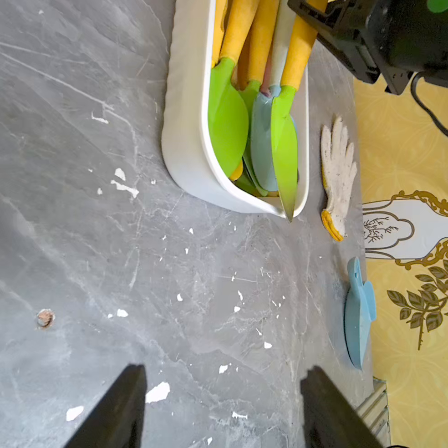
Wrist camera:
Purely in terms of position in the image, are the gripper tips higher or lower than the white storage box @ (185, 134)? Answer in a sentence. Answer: In the image, the gripper tips appear lower than the white storage box @ (185, 134).
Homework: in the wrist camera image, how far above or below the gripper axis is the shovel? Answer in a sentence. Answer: Jog 0.004 metres up.
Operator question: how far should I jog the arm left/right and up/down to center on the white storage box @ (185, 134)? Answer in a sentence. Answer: Correction is 0.023 metres left and 0.033 metres up.
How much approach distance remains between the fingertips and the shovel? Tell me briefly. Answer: About 0.227 metres, forward only.
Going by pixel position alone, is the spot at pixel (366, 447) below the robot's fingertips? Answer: Yes.
